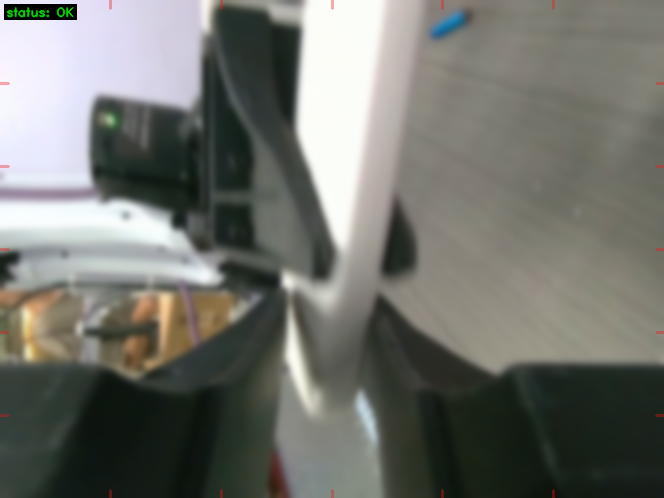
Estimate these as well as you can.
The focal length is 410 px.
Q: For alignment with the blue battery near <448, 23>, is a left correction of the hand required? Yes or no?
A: No
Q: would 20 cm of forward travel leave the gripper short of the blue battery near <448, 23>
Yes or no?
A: Yes
